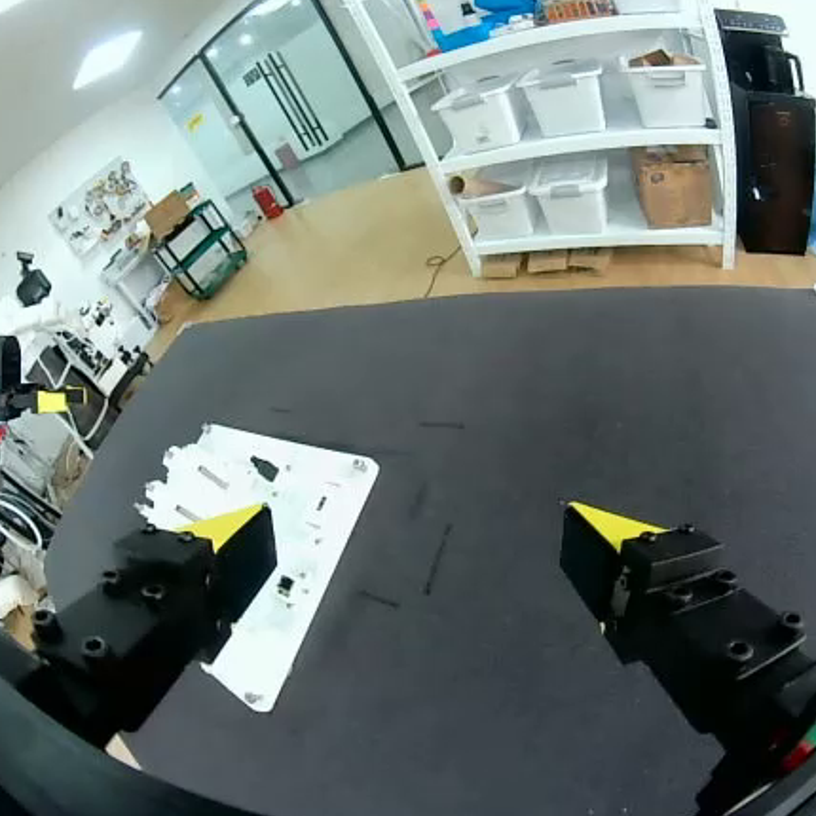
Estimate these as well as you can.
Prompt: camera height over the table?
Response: The lens's height over the table is 28.1 cm.

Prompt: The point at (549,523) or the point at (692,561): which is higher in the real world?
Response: Of the point at (549,523) and the point at (692,561), the point at (692,561) is higher.

